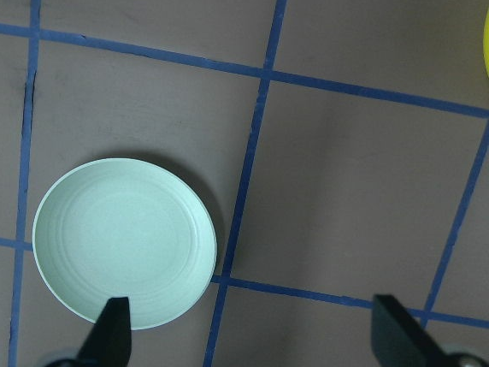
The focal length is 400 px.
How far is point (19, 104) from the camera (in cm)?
42.0
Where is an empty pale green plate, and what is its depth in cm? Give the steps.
Position in the image: (123, 243)
Edges: (32, 226), (216, 259)
Apparent size = √((216 - 32)² + (259 - 226)²) = 187 px
True size ≈ 20.0 cm
Depth = focal length · true size / apparent size = 400 · 20.0 / 187 = 42.8 cm
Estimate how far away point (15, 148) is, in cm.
43.1
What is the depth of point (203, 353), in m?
0.485
